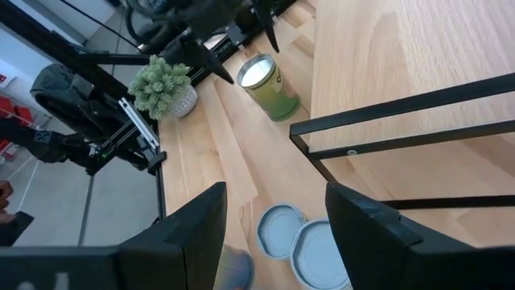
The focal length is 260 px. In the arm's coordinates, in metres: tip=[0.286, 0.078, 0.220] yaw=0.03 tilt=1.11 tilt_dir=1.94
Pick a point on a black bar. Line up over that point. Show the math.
Black bar: at (500, 84)
Where the gripper would land: (394, 280)
Offset right in the image ~ 0.102 m
Offset up in the image ~ 0.055 m
Image right, in the arm's axes = (cos(yaw), sin(yaw)) = (cos(0.03), sin(0.03)) = (1.000, 0.030)
Image up, in the arm's axes = (-sin(yaw), cos(yaw)) = (-0.030, 1.000)
Move = offset right * image right + offset up * image up = 0.102 * (1.000, 0.030) + 0.055 * (-0.030, 1.000) = (0.100, 0.058) m
New position = tip + move = (0.286, 0.078) + (0.100, 0.058) = (0.386, 0.136) m
Length of the move = sqrt(0.100**2 + 0.058**2) = 0.116 m
Already lined up (within 0.02 m)? 0.116 >= 0.02, so no
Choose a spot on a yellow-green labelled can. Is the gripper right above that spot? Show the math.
Yellow-green labelled can: at (260, 79)
Where the gripper would land: (394, 280)
Offset right in the image ~ -0.090 m
Offset up in the image ~ 0.267 m
Image right, in the arm's axes = (cos(yaw), sin(yaw)) = (cos(0.03), sin(0.03)) = (1.000, 0.030)
Image up, in the arm's axes = (-sin(yaw), cos(yaw)) = (-0.030, 1.000)
Move = offset right * image right + offset up * image up = -0.090 * (1.000, 0.030) + 0.267 * (-0.030, 1.000) = (-0.098, 0.264) m
New position = tip + move = (0.286, 0.078) + (-0.098, 0.264) = (0.188, 0.342) m
Length of the move = sqrt((-0.098)**2 + 0.264**2) = 0.282 m
Lined up (within 0.02 m)? 0.282 >= 0.02, so no
